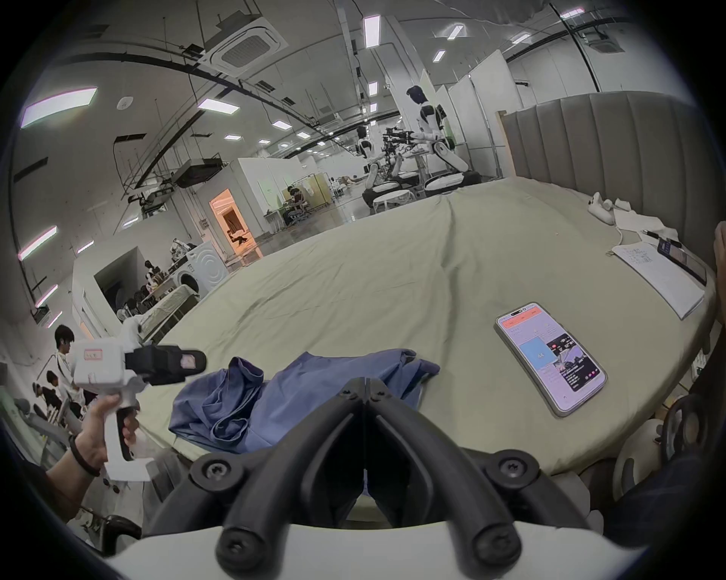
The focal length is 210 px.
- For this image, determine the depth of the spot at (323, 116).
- About 6632 mm
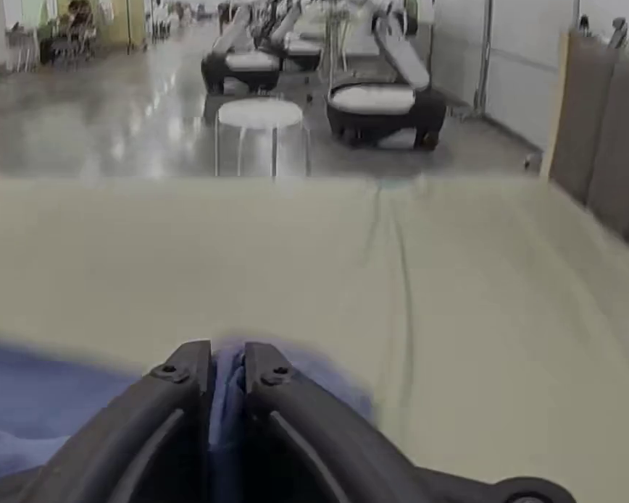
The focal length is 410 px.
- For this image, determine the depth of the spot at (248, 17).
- About 3230 mm
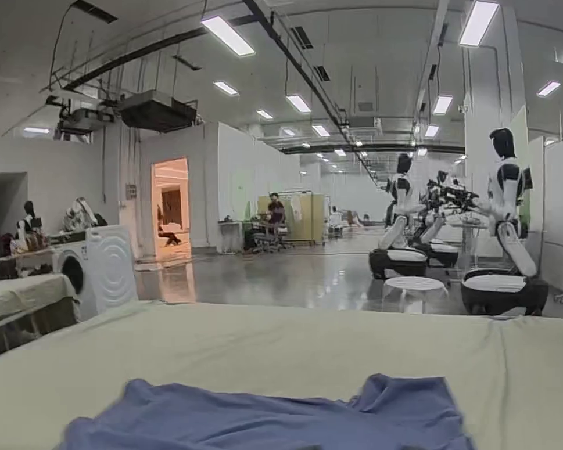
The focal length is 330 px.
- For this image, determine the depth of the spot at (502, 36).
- About 5053 mm
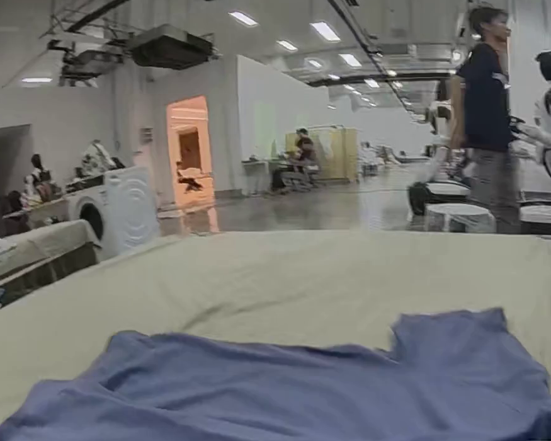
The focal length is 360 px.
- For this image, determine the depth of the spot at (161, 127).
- About 8480 mm
